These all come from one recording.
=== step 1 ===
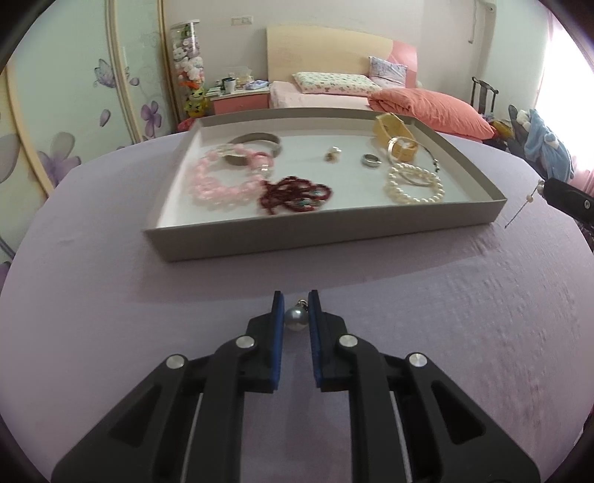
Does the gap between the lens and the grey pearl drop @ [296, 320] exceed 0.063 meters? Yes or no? yes
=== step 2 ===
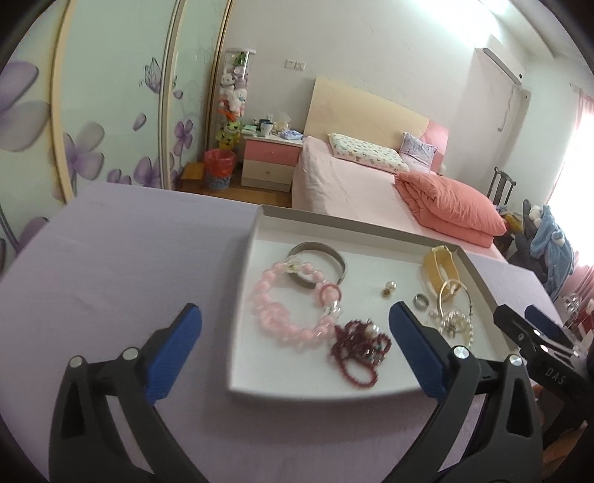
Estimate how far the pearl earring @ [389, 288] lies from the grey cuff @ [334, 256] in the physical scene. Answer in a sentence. The real-world distance between the grey cuff @ [334, 256] and the pearl earring @ [389, 288] is approximately 0.074 meters.
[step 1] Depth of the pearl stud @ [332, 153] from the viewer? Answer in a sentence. From the lens, the pearl stud @ [332, 153] is about 0.233 meters away.
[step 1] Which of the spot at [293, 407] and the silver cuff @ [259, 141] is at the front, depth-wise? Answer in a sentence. Weighing the spot at [293, 407] against the silver cuff @ [259, 141] for camera distance, the nearer is the spot at [293, 407].
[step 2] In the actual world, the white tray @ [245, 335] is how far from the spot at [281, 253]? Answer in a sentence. The direct distance between the white tray @ [245, 335] and the spot at [281, 253] works out to 0.108 meters.
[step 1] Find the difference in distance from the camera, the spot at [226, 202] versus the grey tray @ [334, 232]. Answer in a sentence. The depth of the spot at [226, 202] exceeds that of the grey tray @ [334, 232] by 0.036 meters.
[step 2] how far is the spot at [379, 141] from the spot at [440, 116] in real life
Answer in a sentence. The spot at [379, 141] lies at a distance from the spot at [440, 116] of about 0.823 meters.
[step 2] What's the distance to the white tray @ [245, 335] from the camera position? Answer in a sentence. The scene depth at the white tray @ [245, 335] is 0.170 meters.
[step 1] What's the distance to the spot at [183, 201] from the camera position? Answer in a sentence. The camera's distance to the spot at [183, 201] comes out to 0.187 meters.
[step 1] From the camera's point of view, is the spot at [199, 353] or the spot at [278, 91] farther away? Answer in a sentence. Looking at the spot at [278, 91] and the spot at [199, 353], the one further back is the spot at [278, 91].
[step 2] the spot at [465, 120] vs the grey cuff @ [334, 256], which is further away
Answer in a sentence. Seen from the camera, of the spot at [465, 120] and the grey cuff @ [334, 256] the further one is the spot at [465, 120].
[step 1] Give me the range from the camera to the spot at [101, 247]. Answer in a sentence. From the lens, the spot at [101, 247] is about 0.156 meters away.
